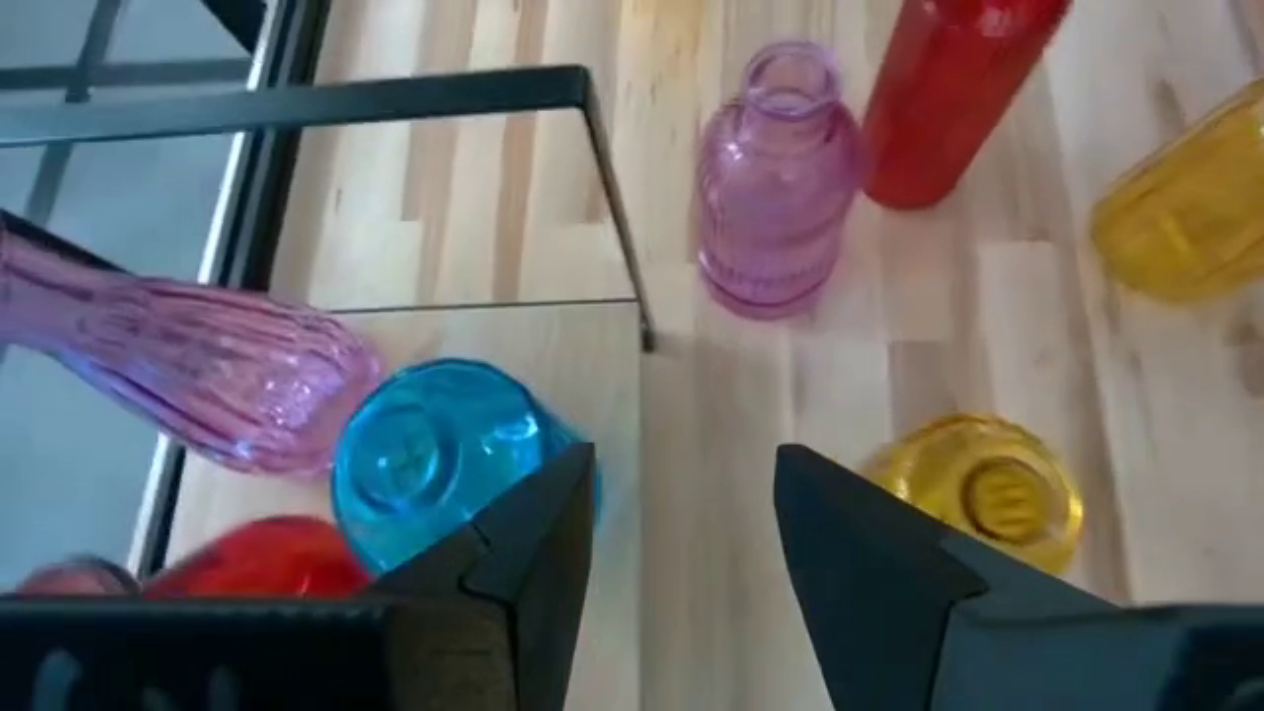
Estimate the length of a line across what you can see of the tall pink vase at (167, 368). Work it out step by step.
Actual span ≈ 4.5 cm
Endpoints: (151, 421), (194, 283)
Apparent span = √((194 − 151)² + (421 − 283)²) = 145 px
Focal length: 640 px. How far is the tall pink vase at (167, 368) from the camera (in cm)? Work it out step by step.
Distance = focal length × actual span ÷ apparent span = 640 × 4.5 ÷ 145 = 19.9 cm
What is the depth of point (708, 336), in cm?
30.6
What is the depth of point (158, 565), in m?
0.283
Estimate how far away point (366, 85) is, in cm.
14.4
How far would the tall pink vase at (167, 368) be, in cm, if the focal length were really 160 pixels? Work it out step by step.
Distance = focal length × actual span ÷ apparent span = 160 × 4.5 ÷ 145 = 5.0 cm
